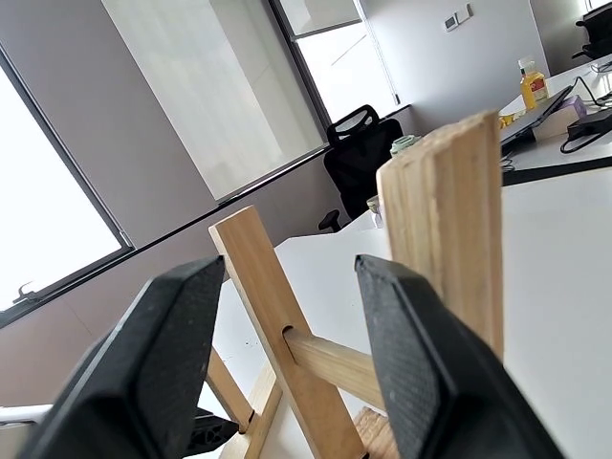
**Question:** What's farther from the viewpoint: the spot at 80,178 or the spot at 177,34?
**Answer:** spot at 177,34

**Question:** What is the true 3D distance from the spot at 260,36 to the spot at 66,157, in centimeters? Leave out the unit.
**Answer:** 136

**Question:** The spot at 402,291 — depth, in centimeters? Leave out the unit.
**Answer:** 7

